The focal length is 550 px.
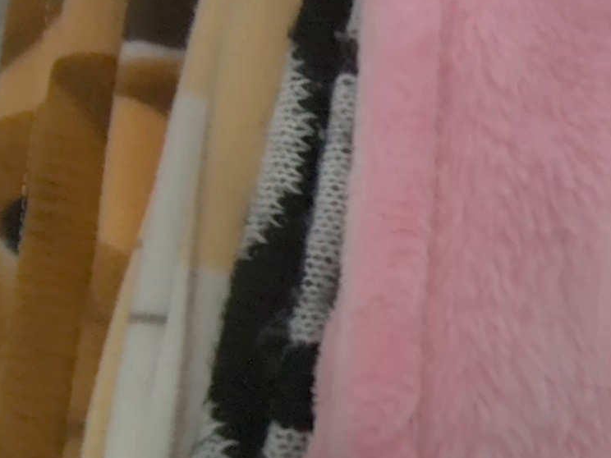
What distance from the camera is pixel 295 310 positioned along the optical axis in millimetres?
136

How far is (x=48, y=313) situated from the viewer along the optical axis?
19.8 centimetres

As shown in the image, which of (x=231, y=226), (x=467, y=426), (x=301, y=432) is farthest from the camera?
(x=231, y=226)

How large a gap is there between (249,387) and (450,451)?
68 millimetres

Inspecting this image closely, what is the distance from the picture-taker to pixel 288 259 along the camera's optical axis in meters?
0.140

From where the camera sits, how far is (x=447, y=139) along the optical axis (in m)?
0.088

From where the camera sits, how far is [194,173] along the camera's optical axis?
0.170m

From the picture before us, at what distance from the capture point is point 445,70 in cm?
9.1

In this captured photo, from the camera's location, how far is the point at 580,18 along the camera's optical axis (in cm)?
9.2

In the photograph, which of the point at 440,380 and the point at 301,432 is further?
the point at 301,432

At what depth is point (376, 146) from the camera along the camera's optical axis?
9.0 centimetres

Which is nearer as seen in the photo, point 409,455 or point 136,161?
point 409,455

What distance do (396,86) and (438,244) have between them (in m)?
0.025

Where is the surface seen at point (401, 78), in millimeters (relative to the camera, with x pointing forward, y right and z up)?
(92, 16, 23)

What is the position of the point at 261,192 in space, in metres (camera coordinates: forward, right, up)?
(0.150, -0.009, 0.008)

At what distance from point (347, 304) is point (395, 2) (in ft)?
0.155

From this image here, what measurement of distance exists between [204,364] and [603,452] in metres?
0.105

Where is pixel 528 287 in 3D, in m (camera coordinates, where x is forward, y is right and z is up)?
(0.083, 0.036, -0.009)

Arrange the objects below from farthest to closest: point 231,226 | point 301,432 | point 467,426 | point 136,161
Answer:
1. point 136,161
2. point 231,226
3. point 301,432
4. point 467,426

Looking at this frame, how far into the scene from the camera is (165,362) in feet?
0.533

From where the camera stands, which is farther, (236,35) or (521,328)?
(236,35)

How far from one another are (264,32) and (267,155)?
0.036 meters

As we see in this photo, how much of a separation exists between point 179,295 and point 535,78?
0.112 m
